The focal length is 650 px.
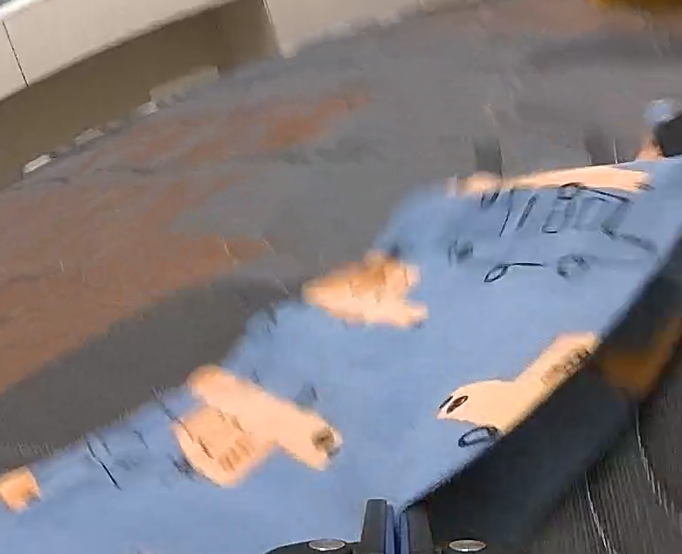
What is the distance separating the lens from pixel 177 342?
340 millimetres

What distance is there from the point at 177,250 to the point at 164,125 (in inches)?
21.50

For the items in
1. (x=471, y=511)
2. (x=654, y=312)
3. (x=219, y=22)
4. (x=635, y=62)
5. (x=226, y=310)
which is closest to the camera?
(x=471, y=511)

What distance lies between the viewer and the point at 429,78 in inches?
27.86

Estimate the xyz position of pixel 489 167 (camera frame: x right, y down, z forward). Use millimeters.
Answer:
(97, -75, 424)

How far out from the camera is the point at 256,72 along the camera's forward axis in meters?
1.132

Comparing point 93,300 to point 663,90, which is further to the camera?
point 663,90

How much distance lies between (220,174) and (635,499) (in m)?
0.502

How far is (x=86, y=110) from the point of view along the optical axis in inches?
78.67

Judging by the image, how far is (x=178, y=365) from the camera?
32.0 cm

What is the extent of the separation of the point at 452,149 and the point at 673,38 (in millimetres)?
398

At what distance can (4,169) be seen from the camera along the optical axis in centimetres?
191.3

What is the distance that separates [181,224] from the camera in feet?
1.679

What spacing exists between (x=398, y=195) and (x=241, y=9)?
1.665m

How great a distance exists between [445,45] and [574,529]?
0.809 m

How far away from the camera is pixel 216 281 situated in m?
0.393

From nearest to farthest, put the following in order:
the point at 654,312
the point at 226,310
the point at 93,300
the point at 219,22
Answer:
the point at 654,312, the point at 226,310, the point at 93,300, the point at 219,22

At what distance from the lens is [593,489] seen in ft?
0.588

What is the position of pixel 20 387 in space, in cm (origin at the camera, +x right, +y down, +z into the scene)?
(-19.6, 6.1, 35.8)

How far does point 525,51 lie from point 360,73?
0.713 ft

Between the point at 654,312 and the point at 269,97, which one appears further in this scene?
the point at 269,97

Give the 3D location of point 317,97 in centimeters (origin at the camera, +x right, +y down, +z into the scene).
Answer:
(-3.1, -21.9, 77.4)
